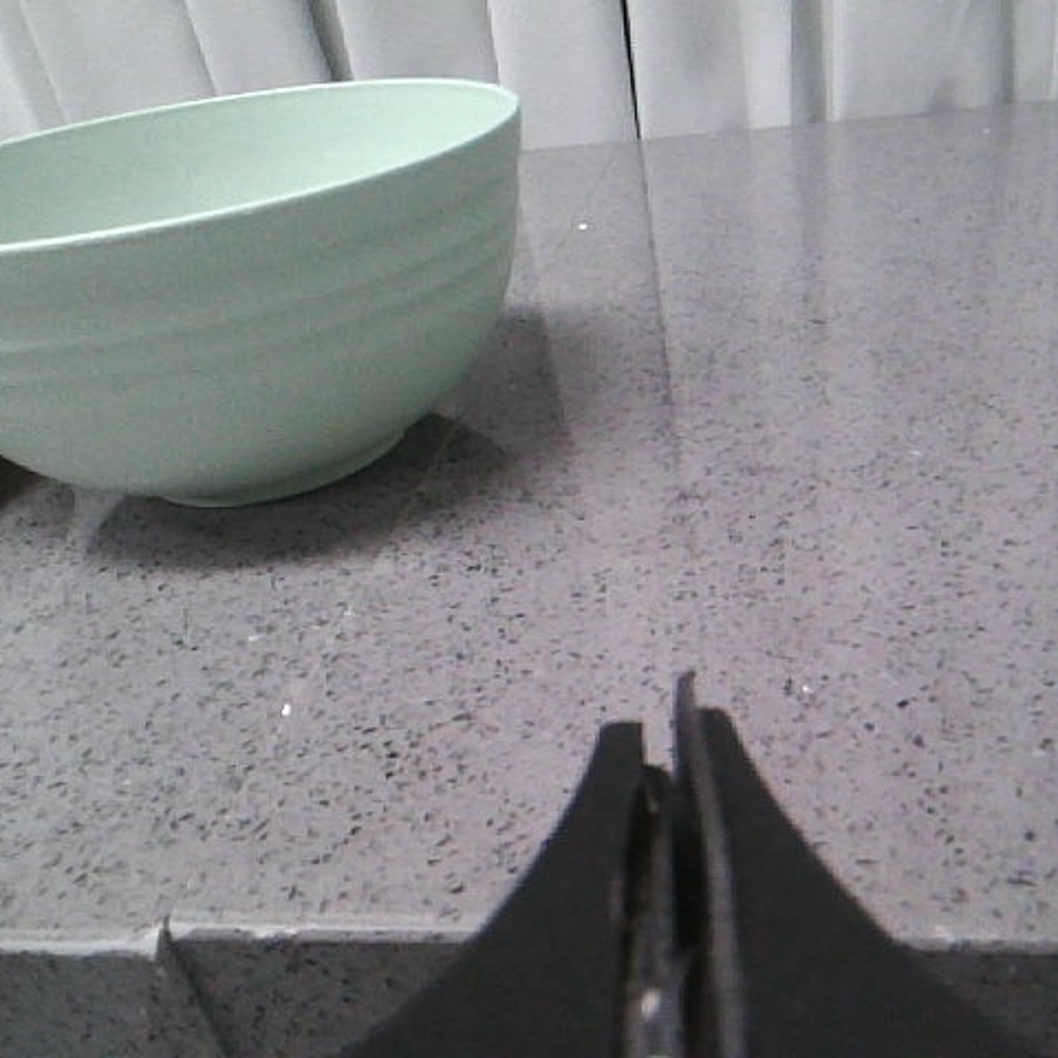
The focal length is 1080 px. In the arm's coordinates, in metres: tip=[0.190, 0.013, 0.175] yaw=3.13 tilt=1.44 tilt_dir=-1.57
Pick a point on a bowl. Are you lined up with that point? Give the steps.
Bowl: pixel (223, 289)
Where the gripper would land if lowered vertically: below the image
Error right in the image ~ -0.100 m
Error up in the image ~ 0.157 m
Image right, in the arm's axes = (cos(yaw), sin(yaw)) = (cos(3.13), sin(3.13)) = (-1.000, 0.012)
Image up, in the arm's axes = (-sin(yaw), cos(yaw)) = (-0.012, -1.000)
Move = error right * image right + error up * image up = -0.100 * (-1.000, 0.012) + 0.157 * (-0.012, -1.000) = (0.098, -0.158) m
New position = tip + move = (0.190, 0.013) + (0.098, -0.158) = (0.288, -0.145) m
Length of the move = sqrt(0.098**2 + (-0.158)**2) = 0.186 m
Lined up (within 0.02 m)? 0.186 >= 0.02, so no
